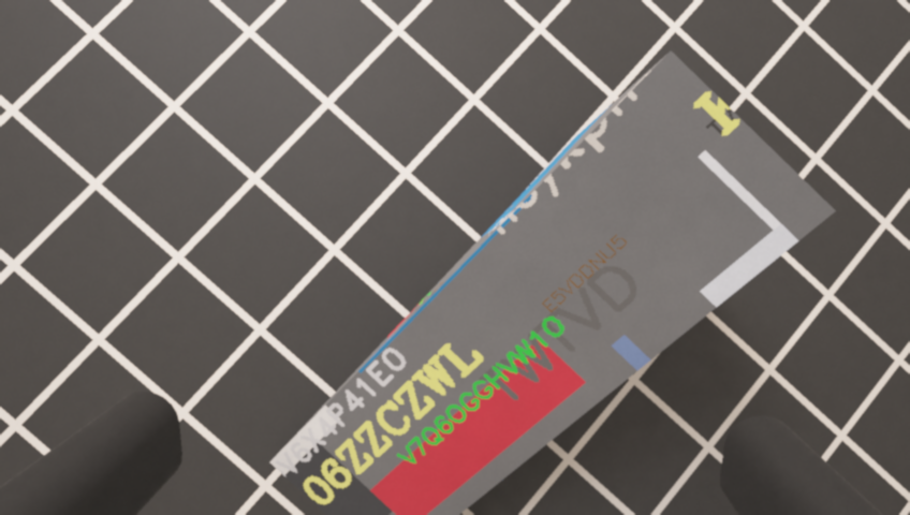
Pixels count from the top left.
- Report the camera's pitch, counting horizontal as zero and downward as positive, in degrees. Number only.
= 84
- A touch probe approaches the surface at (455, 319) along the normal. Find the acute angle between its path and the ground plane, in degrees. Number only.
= 65
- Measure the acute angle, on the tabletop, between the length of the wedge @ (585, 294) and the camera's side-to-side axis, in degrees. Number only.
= 47
